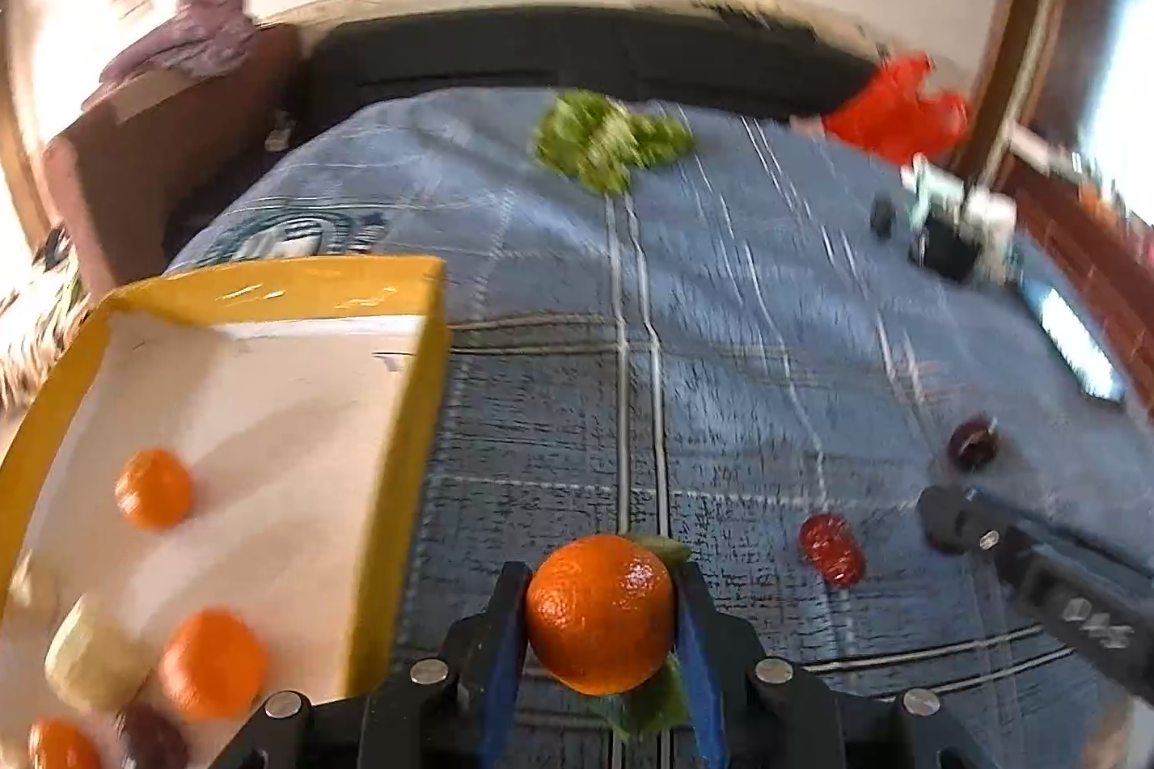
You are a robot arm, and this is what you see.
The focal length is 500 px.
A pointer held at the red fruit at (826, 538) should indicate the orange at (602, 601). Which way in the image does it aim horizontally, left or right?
left
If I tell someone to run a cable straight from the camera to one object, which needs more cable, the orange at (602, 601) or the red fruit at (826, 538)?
the red fruit
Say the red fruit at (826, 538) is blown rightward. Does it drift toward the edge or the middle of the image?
the edge
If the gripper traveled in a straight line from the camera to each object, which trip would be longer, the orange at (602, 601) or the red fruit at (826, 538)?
the red fruit
